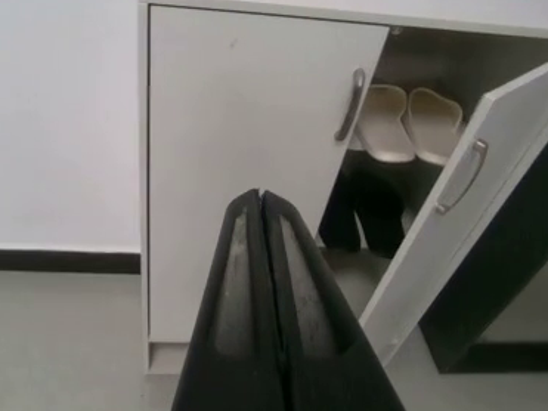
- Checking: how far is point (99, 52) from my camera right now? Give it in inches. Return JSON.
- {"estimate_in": 29.3}
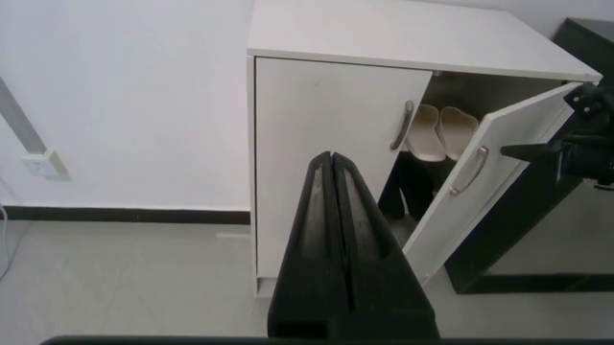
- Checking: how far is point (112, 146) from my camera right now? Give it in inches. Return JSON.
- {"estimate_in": 32.2}
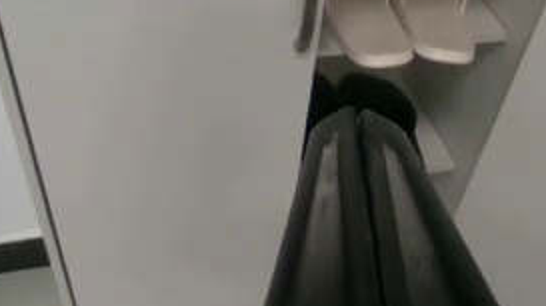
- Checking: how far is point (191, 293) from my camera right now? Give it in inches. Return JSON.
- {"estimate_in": 29.4}
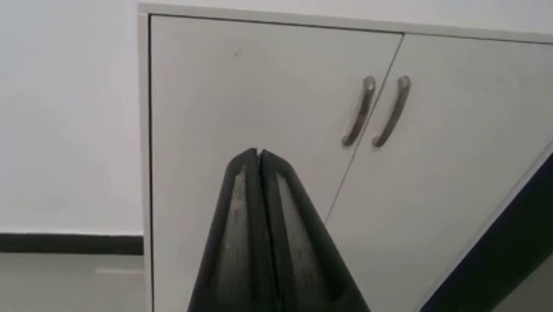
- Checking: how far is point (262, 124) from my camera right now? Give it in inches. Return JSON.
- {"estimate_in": 19.0}
